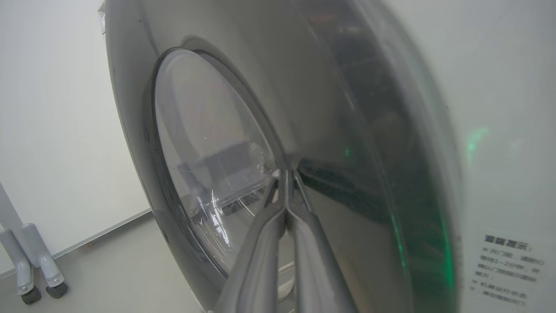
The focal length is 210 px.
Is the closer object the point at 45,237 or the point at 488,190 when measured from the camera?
the point at 488,190

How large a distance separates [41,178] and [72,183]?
0.090 metres

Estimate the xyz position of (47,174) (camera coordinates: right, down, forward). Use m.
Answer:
(-0.795, 0.067, 0.713)

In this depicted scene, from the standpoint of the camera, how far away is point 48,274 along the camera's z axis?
2.214ft

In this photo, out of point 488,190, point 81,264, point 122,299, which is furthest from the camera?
point 81,264

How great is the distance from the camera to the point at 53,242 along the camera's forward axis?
720 mm

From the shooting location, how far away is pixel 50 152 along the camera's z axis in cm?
71.3

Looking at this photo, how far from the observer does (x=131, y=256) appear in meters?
0.771

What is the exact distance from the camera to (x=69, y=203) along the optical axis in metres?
0.752

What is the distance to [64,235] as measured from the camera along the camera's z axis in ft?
2.441

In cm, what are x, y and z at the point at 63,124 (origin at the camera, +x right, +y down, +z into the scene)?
(-74.4, -10.9, 72.4)

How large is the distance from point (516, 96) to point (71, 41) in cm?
107.4

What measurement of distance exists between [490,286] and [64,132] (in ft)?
3.513

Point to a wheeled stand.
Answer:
(30, 269)

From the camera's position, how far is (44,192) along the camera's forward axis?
2.327 ft

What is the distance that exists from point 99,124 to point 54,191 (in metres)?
0.281

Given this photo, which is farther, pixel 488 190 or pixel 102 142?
pixel 102 142

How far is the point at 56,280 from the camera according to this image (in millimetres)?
668
